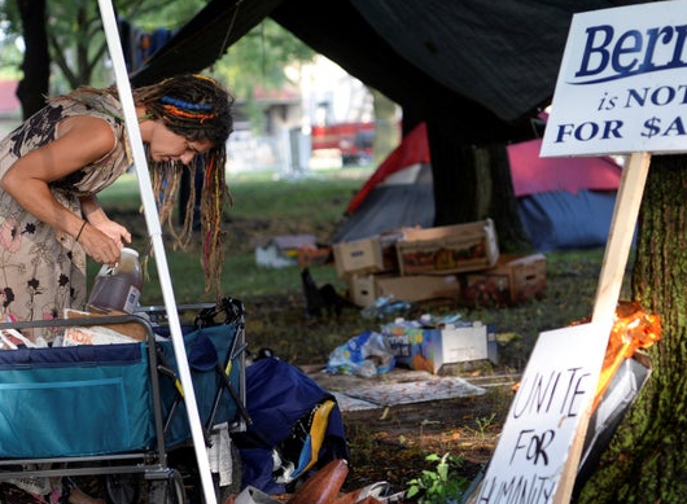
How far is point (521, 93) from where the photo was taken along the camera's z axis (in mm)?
7418

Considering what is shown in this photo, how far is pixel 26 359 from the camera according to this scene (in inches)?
157

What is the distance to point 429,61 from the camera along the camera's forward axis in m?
7.78

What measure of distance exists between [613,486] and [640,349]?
40cm

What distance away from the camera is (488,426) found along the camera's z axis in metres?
5.60

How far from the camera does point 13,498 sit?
451 centimetres

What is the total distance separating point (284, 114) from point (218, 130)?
6225 centimetres

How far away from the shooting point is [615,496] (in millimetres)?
3463

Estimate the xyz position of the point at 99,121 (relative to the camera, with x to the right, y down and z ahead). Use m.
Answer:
(-0.82, -0.44, 4.30)

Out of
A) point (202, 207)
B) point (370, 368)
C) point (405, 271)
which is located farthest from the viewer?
point (405, 271)

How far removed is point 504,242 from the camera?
453 inches

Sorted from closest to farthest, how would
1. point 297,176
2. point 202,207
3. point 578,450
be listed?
point 578,450 < point 202,207 < point 297,176

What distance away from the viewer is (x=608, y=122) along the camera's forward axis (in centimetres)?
350

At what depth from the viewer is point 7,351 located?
13.1ft

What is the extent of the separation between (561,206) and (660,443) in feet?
33.5

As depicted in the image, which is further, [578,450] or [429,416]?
[429,416]

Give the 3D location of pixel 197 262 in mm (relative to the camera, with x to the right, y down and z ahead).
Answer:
(-1627, 116, 14229)

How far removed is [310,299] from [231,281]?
291 cm

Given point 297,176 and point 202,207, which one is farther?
point 297,176

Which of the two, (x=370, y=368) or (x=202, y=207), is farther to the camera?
(x=370, y=368)

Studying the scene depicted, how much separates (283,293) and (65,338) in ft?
22.5

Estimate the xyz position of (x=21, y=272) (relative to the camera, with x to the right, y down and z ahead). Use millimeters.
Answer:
(-1137, 73, 4500)

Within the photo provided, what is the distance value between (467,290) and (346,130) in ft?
132
